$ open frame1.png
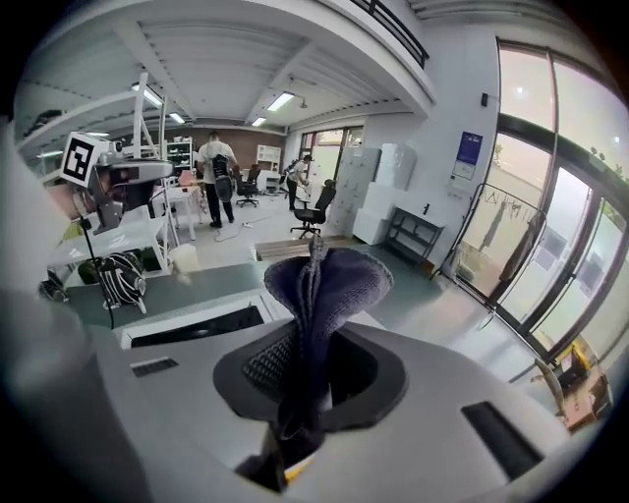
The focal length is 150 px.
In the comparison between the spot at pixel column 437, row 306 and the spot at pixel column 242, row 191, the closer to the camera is the spot at pixel column 437, row 306.
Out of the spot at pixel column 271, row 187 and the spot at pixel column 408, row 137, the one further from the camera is the spot at pixel column 271, row 187.
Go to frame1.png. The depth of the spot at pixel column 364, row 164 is 2.26m.
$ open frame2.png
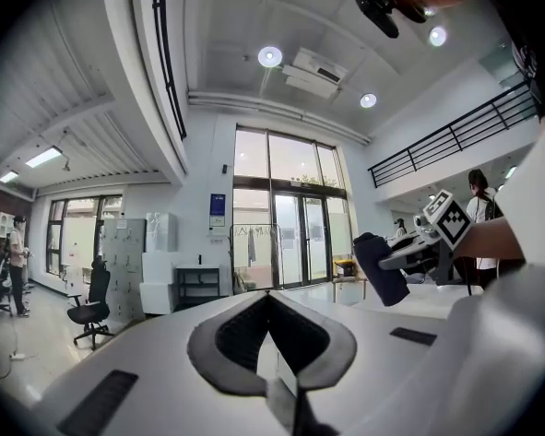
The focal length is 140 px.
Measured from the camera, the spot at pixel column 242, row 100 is 2.81m away.
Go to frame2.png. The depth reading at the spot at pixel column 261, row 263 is 2.78m.
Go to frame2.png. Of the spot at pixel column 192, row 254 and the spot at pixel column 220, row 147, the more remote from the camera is the spot at pixel column 220, row 147.
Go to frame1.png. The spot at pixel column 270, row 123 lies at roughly 4.67m from the camera.
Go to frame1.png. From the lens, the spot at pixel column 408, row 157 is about 1.76m away.
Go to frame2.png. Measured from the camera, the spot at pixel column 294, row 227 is 3.26m away.
